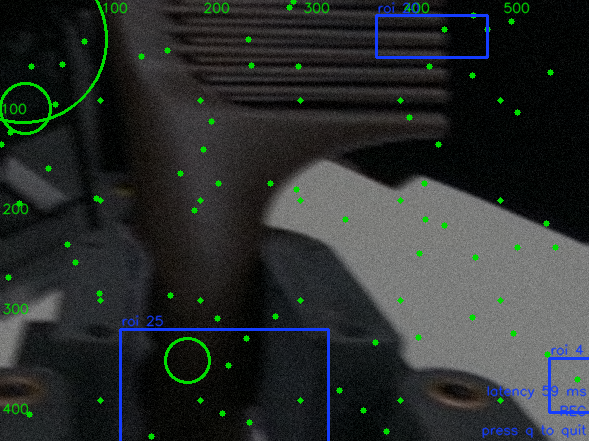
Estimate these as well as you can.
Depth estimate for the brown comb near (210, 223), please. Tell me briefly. Close to 10.0 cm.
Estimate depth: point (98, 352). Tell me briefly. 7.4 cm.
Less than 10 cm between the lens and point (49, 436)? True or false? true
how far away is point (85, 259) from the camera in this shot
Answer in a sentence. The depth is 9.5 cm.
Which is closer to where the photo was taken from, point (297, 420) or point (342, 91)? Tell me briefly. point (297, 420)
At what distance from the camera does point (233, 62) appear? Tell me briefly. 10.7 cm, roughly.
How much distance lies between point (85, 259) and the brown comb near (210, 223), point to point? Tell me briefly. Estimated: 1.9 cm.
